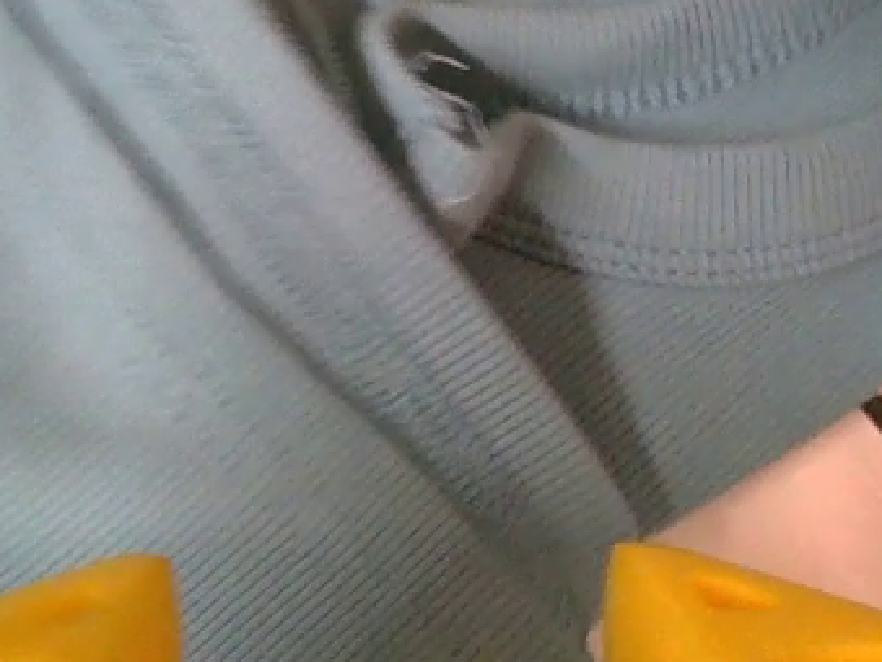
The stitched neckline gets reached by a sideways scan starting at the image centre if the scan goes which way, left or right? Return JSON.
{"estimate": "right"}
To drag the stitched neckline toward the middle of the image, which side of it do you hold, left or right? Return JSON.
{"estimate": "left"}
